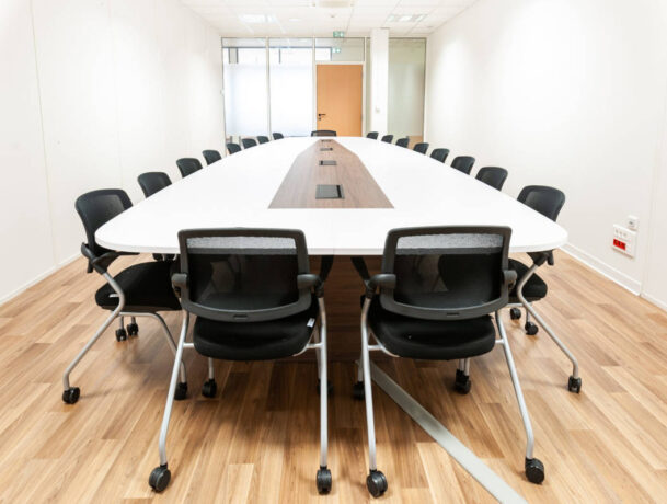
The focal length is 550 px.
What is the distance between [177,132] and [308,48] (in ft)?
18.0

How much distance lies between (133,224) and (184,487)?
1.09 m

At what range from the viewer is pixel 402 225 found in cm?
227

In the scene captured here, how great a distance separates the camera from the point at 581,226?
15.9 ft

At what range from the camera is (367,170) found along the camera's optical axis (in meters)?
4.23

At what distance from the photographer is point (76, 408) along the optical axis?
2.39 m

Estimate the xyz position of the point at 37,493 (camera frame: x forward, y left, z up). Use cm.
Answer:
(184, 99, -81)

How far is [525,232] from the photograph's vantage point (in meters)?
2.15

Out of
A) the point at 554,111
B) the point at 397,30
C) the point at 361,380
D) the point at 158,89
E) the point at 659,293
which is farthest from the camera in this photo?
the point at 397,30

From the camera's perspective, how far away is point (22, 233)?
13.1ft

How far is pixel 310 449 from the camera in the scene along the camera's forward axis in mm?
2104

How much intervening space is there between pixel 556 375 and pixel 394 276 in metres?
1.34

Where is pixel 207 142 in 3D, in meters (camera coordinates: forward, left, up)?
(10.41, 2.38, 2.06)

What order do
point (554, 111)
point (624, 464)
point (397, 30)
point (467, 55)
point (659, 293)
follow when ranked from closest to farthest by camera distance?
point (624, 464) < point (659, 293) < point (554, 111) < point (467, 55) < point (397, 30)

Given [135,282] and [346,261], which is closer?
[135,282]

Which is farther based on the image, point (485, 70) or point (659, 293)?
point (485, 70)

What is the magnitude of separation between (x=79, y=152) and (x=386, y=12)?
6.58 metres

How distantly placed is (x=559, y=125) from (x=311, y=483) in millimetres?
4666

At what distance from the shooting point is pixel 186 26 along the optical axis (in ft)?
29.6

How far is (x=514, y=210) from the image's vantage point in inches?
102

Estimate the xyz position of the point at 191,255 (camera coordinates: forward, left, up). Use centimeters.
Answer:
(188, 49, -1)

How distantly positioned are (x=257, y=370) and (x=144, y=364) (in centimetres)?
60
